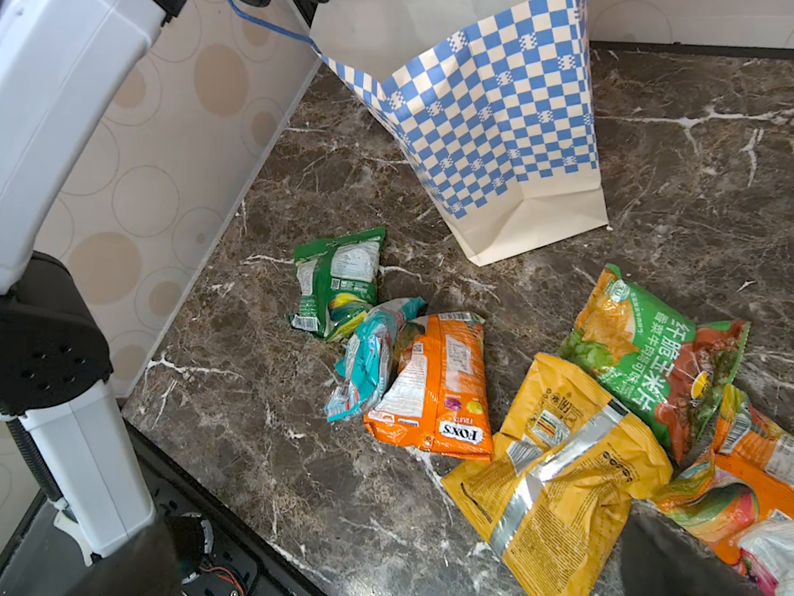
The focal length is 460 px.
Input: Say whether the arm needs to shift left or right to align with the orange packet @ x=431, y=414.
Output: Confirmed: right.
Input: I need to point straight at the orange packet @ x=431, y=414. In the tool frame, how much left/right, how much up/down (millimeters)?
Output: Shift 30 mm right and 228 mm down.
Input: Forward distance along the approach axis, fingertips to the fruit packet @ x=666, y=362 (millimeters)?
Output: About 276 mm, forward only.
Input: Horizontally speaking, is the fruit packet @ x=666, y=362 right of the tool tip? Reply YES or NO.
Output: YES
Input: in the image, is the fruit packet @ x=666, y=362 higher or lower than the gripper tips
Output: The fruit packet @ x=666, y=362 is higher in the image.
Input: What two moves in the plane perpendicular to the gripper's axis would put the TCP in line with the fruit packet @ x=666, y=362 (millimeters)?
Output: Go 233 mm right and 153 mm down.
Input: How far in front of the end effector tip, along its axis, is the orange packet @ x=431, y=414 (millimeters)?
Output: 298 mm along the approach axis.
